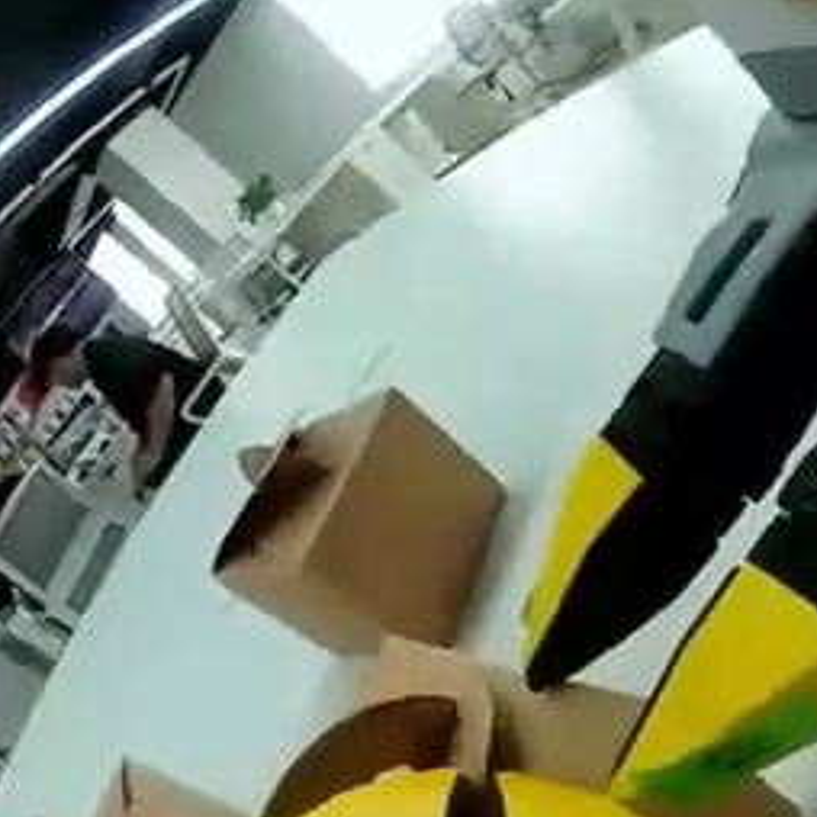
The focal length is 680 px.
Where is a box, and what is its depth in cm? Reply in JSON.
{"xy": [358, 535], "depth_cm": 27.8}
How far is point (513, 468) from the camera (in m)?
0.355
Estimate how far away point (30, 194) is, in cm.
405.6
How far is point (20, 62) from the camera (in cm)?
273.9
